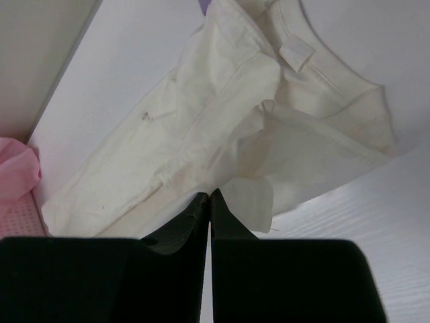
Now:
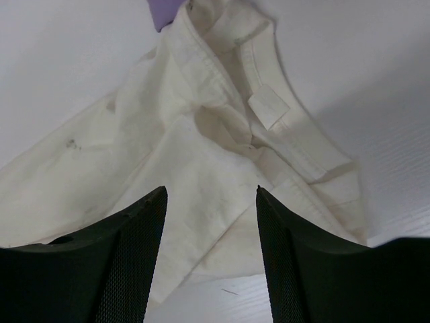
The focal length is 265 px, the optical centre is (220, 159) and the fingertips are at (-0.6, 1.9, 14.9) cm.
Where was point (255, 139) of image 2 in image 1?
[287, 82]
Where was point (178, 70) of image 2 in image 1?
[220, 34]
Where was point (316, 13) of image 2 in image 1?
out of view
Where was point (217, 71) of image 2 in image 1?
[250, 27]
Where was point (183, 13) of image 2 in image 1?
out of view
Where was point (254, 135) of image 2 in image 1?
[286, 79]
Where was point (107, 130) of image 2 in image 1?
[172, 98]
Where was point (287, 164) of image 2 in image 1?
[316, 97]
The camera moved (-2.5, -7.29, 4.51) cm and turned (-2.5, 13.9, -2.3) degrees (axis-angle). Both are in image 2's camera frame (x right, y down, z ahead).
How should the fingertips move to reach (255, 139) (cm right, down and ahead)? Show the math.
In image 1: (287, 82)
Lens distortion: small
Corrected for the turn = (287, 82) rotated by (2.5, -13.9, 2.3) degrees = (225, 73)
Parallax in y = 73 − 139 = -66 px
Pixels from centre = 73 − 159 = -86 px
Depth = (focal length × move down − pixels from centre × move ahead) ÷ parallax = (265 × (-7.29) − (-86) × 4.51) ÷ (-66) = (-1931.85 − (-387.86)) ÷ (-66) = -1543.99 ÷ (-66) = 23.4 cm
Right of the camera = (x − centre x) × depth ÷ focal length = (255 − 220) × 23.4 ÷ 265 = 3.1 cm
Down from the camera = (y − centre y) × depth ÷ focal length = (139 − 159) × 23.4 ÷ 265 = -1.8 cm
Offset = (right, down, depth) − fingertips = (3.1, -1.8, 23.4) − (-0.6, 1.9, 14.9) = (3.7, -3.7, 8.5) cm
Would closing now pinch that exact spot? no
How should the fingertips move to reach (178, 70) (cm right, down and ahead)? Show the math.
In image 1: (220, 34)
Lens distortion: small
Corrected for the turn = (220, 34) rotated by (2.5, -13.9, 2.3) degrees = (159, 15)
Parallax in y = 15 − 70 = -55 px
Pixels from centre = 15 − 159 = -144 px
Depth = (focal length × move down − pixels from centre × move ahead) ÷ parallax = (265 × (-7.29) − (-144) × 4.51) ÷ (-55) = (-1931.85 − (-649.44)) ÷ (-55) = -1282.41 ÷ (-55) = 23.3 cm
Right of the camera = (x − centre x) × depth ÷ focal length = (178 − 220) × 23.3 ÷ 265 = -3.7 cm
Down from the camera = (y − centre y) × depth ÷ focal length = (70 − 159) × 23.3 ÷ 265 = -7.8 cm
Offset = (right, down, depth) − fingertips = (-3.7, -7.8, 23.3) − (-0.6, 1.9, 14.9) = (-3.1, -9.7, 8.4) cm
Would closing now pinch that exact spot? no
